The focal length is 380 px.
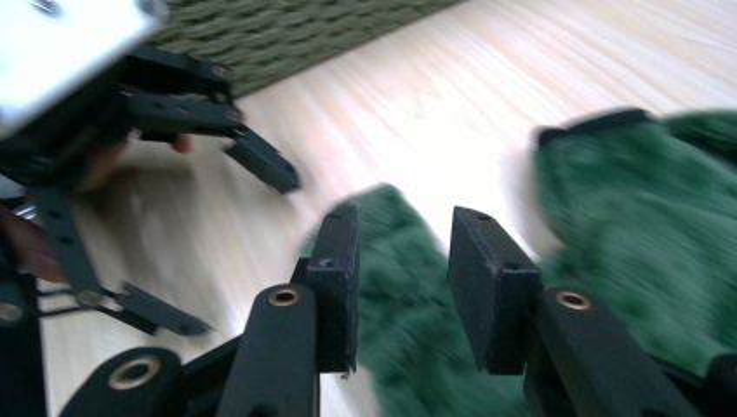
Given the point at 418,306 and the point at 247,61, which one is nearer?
the point at 418,306

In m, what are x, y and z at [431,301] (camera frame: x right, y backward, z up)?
(0.028, -0.163, -0.040)

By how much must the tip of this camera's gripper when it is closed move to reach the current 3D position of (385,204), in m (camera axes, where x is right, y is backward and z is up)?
(0.000, -0.076, 0.009)

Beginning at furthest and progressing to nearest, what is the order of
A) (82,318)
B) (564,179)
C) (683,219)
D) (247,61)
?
1. (247,61)
2. (82,318)
3. (564,179)
4. (683,219)

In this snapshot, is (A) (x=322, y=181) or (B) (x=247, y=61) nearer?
(A) (x=322, y=181)

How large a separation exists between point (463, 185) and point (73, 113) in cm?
18.0

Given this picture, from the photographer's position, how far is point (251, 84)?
262mm

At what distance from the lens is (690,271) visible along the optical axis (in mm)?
133

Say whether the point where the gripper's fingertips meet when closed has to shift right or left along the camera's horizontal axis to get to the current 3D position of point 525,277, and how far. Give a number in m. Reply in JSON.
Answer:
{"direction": "right", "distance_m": 0.021}

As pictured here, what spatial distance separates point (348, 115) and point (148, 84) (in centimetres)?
11.5

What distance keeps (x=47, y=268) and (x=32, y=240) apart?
1.2 cm

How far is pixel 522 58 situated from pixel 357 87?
115mm

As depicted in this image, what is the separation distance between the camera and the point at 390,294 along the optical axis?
0.17 meters

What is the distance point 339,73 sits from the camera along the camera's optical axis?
270 mm

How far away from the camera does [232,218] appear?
0.709 ft

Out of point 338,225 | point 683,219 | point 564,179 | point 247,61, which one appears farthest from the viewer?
point 247,61

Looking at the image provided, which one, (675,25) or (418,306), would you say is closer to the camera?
(418,306)

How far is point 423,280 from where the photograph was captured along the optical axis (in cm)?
16.8

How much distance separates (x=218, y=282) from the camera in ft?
0.64

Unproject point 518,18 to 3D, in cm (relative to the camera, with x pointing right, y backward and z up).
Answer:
(11.3, -28.2, 14.3)

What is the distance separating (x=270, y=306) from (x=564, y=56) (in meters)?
0.27

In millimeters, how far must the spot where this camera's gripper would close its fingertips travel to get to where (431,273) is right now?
66

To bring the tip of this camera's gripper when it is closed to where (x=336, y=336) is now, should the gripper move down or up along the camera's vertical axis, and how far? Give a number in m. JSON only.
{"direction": "down", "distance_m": 0.019}

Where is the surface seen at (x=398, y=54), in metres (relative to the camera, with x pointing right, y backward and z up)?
(0.023, -0.275, 0.112)

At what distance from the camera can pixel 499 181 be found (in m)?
0.21

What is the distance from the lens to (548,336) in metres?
0.06

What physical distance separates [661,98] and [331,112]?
204mm
